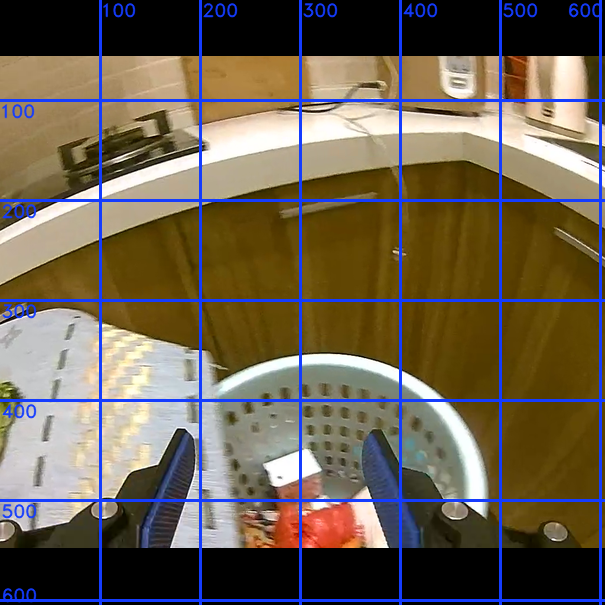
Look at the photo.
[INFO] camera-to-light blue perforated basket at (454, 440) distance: 26 centimeters
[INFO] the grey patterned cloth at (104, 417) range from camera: 23 centimeters
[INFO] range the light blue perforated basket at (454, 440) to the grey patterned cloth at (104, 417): 27 centimeters
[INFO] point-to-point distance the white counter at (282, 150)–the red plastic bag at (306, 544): 45 centimeters
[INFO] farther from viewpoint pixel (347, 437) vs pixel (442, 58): pixel (442, 58)
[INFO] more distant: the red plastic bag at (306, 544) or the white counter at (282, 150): the white counter
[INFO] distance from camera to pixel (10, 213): 40 centimeters
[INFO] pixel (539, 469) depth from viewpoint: 51 centimeters
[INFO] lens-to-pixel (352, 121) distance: 55 centimeters
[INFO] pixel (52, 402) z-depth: 24 centimeters
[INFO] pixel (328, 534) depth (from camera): 34 centimeters
